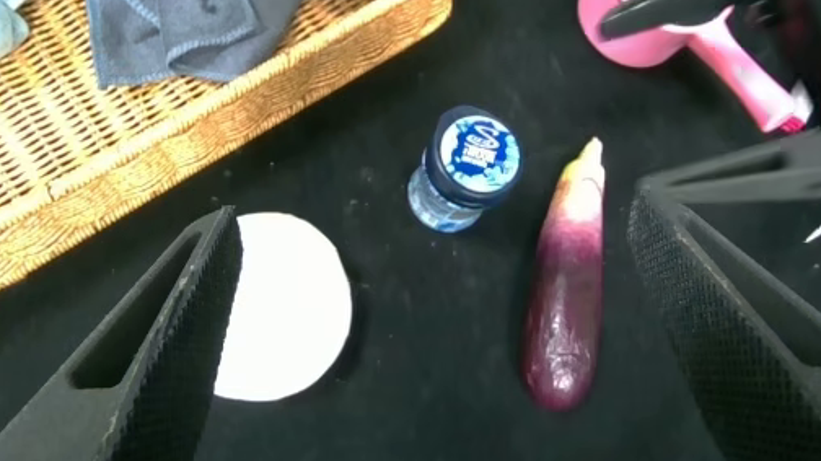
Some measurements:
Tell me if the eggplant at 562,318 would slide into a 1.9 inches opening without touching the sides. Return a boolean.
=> True
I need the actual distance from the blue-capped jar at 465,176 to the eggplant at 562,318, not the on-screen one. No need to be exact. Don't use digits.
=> Four inches.
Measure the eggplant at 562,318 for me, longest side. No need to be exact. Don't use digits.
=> Six inches.
